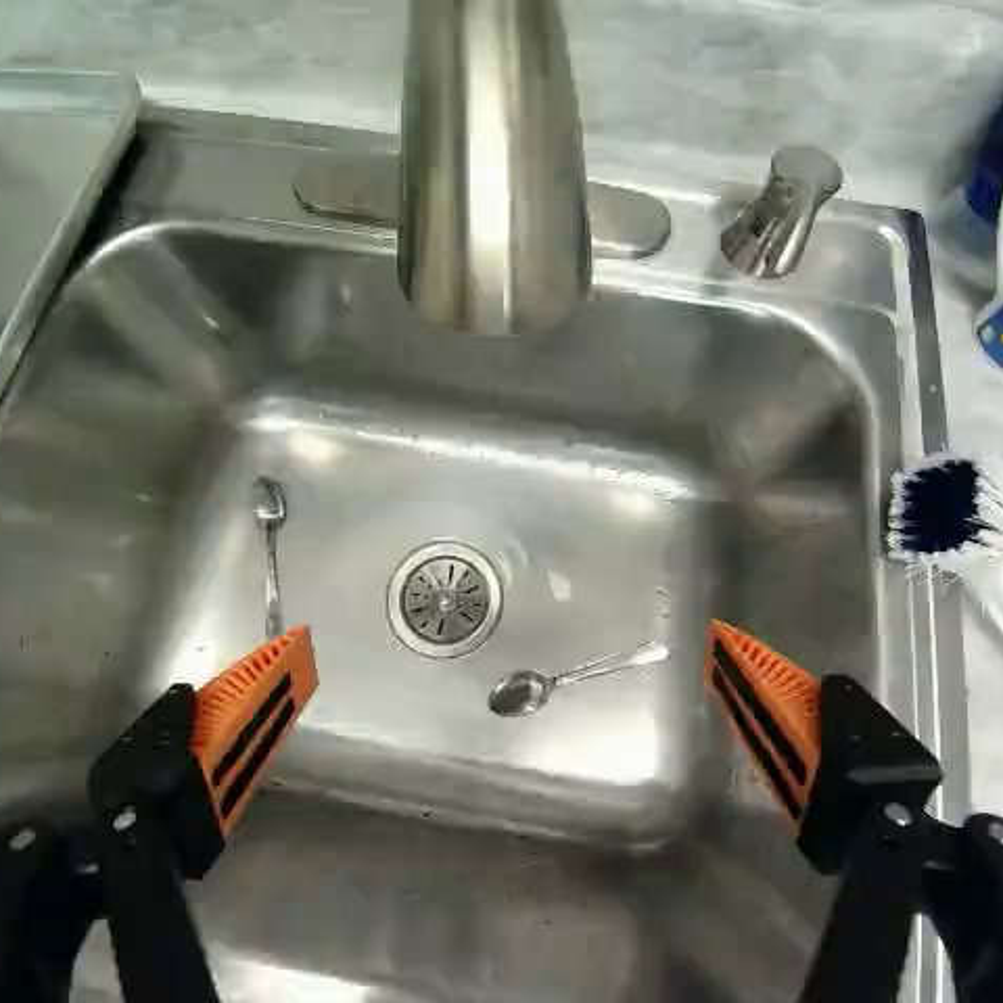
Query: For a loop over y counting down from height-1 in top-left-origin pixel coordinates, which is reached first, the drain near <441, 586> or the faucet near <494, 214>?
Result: The drain
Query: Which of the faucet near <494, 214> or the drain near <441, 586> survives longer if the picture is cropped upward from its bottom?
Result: The faucet
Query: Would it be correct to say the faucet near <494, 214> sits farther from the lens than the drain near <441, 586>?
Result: No
